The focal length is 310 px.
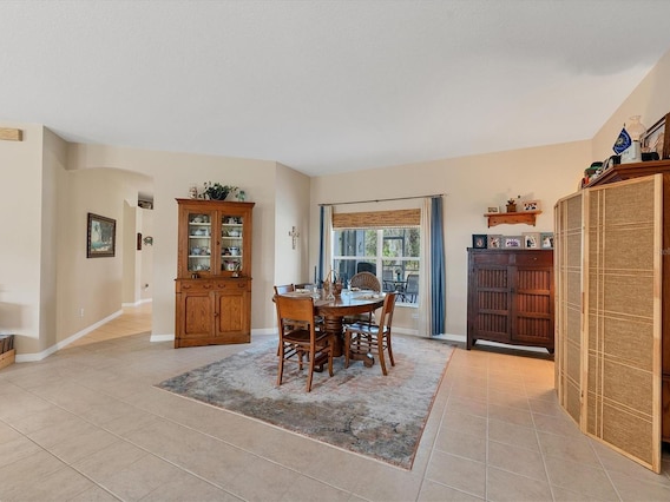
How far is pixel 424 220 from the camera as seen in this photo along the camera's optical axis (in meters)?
5.13

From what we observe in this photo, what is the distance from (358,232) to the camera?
5.92 m

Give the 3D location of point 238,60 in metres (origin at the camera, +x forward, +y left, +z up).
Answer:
(2.43, 0.77, 1.52)

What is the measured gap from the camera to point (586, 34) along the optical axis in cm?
223

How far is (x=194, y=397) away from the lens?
2.75m

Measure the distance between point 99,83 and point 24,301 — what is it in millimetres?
2786

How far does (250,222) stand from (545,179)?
4.27m

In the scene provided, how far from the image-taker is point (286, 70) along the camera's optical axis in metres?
2.56

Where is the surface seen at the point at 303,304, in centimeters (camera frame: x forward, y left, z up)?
(291, 30, -51)

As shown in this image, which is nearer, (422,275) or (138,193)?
(422,275)

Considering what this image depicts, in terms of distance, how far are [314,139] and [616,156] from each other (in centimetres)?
305

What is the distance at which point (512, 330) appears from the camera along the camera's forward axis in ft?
13.6

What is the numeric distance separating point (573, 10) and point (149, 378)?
459 centimetres

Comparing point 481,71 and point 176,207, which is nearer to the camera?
point 481,71

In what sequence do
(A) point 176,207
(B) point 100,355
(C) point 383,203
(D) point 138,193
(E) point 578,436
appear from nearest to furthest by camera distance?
(E) point 578,436 < (B) point 100,355 < (A) point 176,207 < (C) point 383,203 < (D) point 138,193

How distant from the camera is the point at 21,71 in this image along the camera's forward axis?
2511 millimetres

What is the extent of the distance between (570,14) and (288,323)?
379cm

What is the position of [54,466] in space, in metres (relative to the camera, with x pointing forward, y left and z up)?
(1.82, 1.73, -1.32)

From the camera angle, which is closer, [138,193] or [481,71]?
[481,71]

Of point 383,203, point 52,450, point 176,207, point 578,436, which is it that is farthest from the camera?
point 383,203

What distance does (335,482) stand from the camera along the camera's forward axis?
179cm

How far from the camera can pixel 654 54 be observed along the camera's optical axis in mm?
2504

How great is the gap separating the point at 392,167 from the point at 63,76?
444 cm
